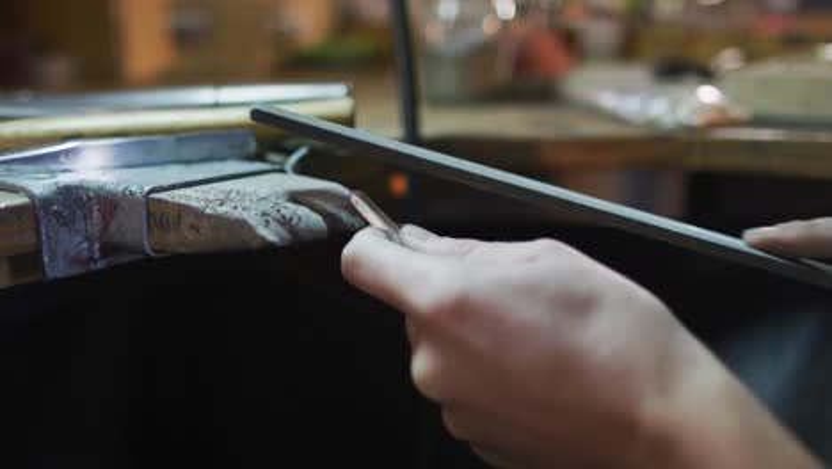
- What's the small metal workpiece @ <376, 215>'s width (m)?
- 0.006 meters
- How far from the camera would you say the small metal workpiece @ <376, 215> is?
A. 0.194 meters B. 0.418 meters C. 0.899 meters
- B.
